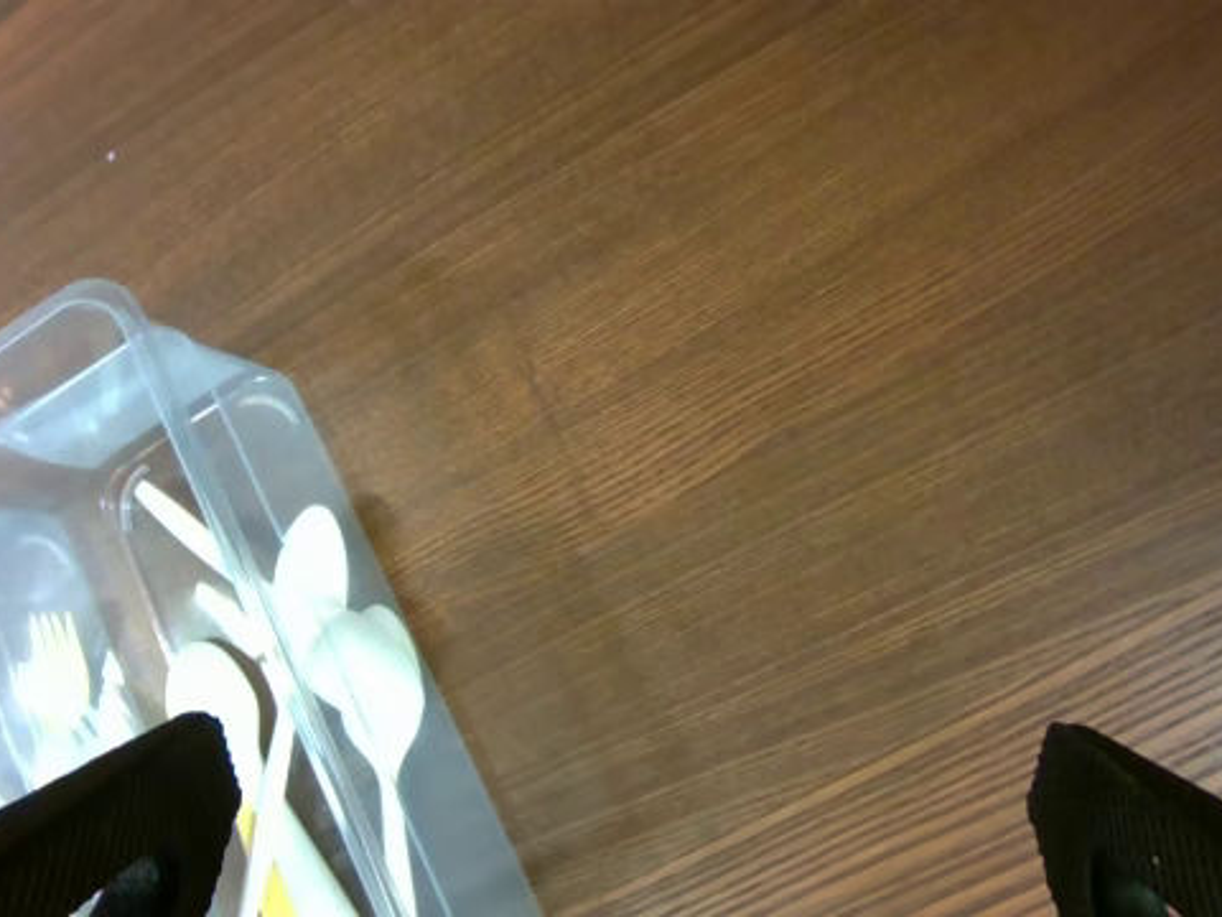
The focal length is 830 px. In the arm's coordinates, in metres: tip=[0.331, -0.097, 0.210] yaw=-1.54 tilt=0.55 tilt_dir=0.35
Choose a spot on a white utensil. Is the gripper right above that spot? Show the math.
White utensil: pixel (207, 686)
Where the gripper would land: (745, 602)
Offset right in the picture ≈ -0.226 m
Offset up in the picture ≈ -0.041 m
Picture right, in the arm's axes = (cos(yaw), sin(yaw)) = (cos(-1.54), sin(-1.54)) = (0.031, -1.000)
Picture up, in the arm's axes = (-sin(yaw), cos(yaw)) = (1.000, 0.031)
Move = offset right × picture right + offset up × picture up = -0.226 × (0.031, -1.000) + (-0.041) × (1.000, 0.031) = (-0.048, 0.225) m
New position = tip + move = (0.331, -0.097) + (-0.048, 0.225) = (0.283, 0.128) m
Length of the move = √((-0.048)² + 0.225²) = 0.230 m
Lined up (within 0.02 m)? 0.230 ≥ 0.02, so no
